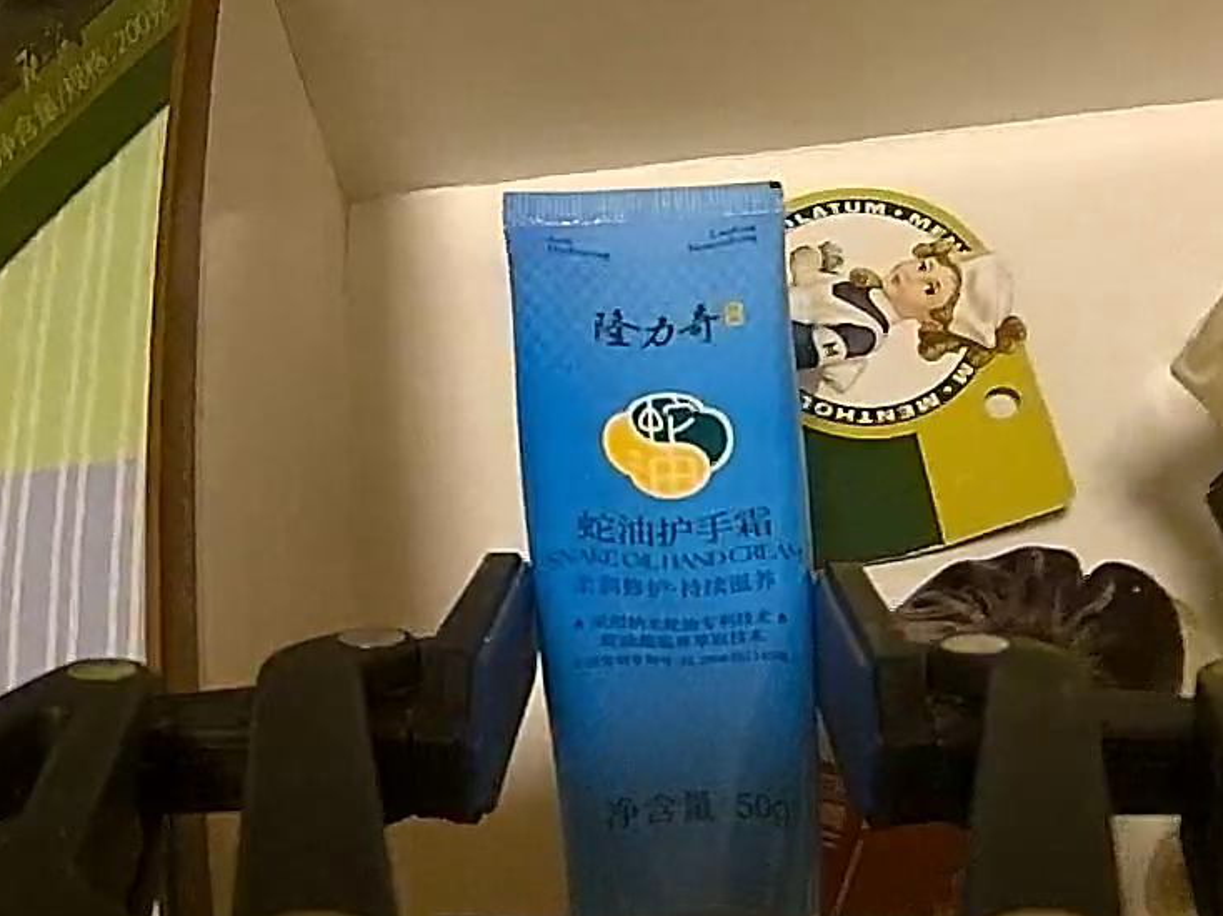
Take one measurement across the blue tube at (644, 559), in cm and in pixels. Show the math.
Actual span ≈ 3.2 cm
Endpoints: (532, 567), (810, 548)
Span in the image = sqrt((810 - 532)^2 + (567 - 548)^2) = 279 px
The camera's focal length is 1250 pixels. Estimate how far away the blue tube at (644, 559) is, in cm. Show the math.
Depth = focal length * actual span / span in the image = 1250 * 3.2 / 279 = 14.3 cm
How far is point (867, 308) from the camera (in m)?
0.277
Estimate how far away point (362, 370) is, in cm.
26.8
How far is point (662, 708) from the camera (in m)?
0.137
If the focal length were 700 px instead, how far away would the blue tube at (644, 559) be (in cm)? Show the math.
Depth = focal length * actual span / span in the image = 700 * 3.2 / 279 = 8.0 cm
